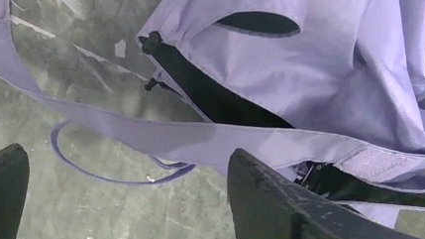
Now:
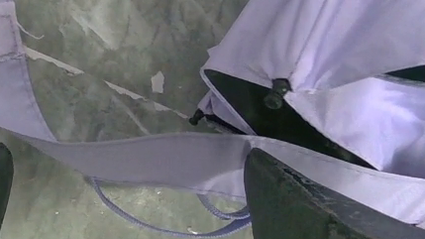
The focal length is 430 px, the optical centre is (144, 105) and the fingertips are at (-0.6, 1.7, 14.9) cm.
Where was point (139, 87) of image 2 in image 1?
[103, 51]
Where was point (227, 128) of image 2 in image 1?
[173, 88]
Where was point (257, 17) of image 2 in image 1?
out of view
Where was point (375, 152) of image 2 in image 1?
[285, 106]
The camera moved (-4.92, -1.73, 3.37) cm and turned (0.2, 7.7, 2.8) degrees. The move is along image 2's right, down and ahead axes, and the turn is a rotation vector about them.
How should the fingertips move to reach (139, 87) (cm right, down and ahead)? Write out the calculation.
In image 1: (103, 51)
Lens distortion: small
Corrected for the turn = (103, 51) rotated by (-0.2, -7.7, -2.8) degrees = (41, 55)
Shift in x = 41 - 139 = -98 px
Pixels from centre = 41 - 144 = -103 px
Depth = (focal length * move right - pixels from centre * move ahead) / shift = (430 * (-4.92) - (-103) * 3.37) / (-98) = (-2115.6 - (-347.11)) / (-98) = -1768.49 / (-98) = 18.0 cm
Right of the camera = (x - centre x) * depth / focal length = (139 - 144) * 18.0 / 430 = -0.2 cm
Down from the camera = (y - centre y) * depth / focal length = (87 - 105) * 18.0 / 430 = -0.8 cm
Offset = (right, down, depth) - fingertips = (-0.2, -0.8, 18.0) - (-0.6, 1.7, 14.9) = (0.4, -2.5, 3.1) cm
Would the fingertips close on that exact spot? no
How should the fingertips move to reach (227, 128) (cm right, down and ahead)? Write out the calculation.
In image 1: (173, 88)
Lens distortion: small
Corrected for the turn = (173, 88) rotated by (-0.2, -7.7, -2.8) degrees = (114, 90)
Shift in x = 114 - 227 = -113 px
Pixels from centre = 114 - 144 = -30 px
Depth = (focal length * move right - pixels from centre * move ahead) / shift = (430 * (-4.92) - (-30) * 3.37) / (-113) = (-2115.6 - (-101.1)) / (-113) = -2014.5 / (-113) = 17.8 cm
Right of the camera = (x - centre x) * depth / focal length = (227 - 144) * 17.8 / 430 = 3.4 cm
Down from the camera = (y - centre y) * depth / focal length = (128 - 105) * 17.8 / 430 = 1.0 cm
Offset = (right, down, depth) - fingertips = (3.4, 1.0, 17.8) - (-0.6, 1.7, 14.9) = (4.0, -0.7, 2.9) cm
Would the fingertips close on that exact spot? no
